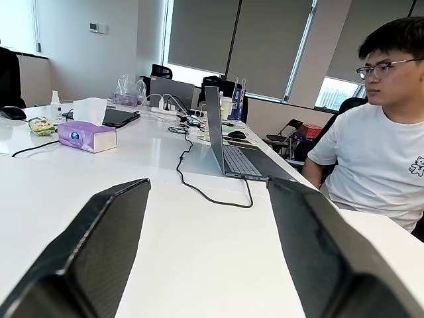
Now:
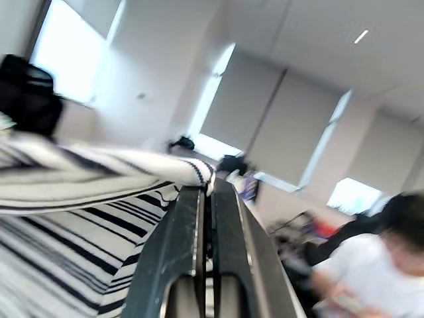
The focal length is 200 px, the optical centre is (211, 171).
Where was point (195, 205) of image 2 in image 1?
on the gripper
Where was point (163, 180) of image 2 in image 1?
moved
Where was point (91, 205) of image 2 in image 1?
moved
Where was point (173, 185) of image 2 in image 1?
moved
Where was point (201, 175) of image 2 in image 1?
moved
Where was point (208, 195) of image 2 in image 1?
moved
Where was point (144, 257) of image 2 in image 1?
on the gripper
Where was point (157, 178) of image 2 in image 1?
moved
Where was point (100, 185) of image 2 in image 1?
moved
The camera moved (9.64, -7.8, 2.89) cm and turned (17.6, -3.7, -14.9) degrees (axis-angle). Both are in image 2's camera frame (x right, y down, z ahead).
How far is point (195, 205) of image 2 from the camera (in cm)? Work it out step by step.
Match in image 1: it moves with the camera, so can't triangulate
Depth by eye ≈ 6.9 cm
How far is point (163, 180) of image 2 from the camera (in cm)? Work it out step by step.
Match in image 1: it moved, so can't triangulate
Depth by eye ≈ 8.3 cm
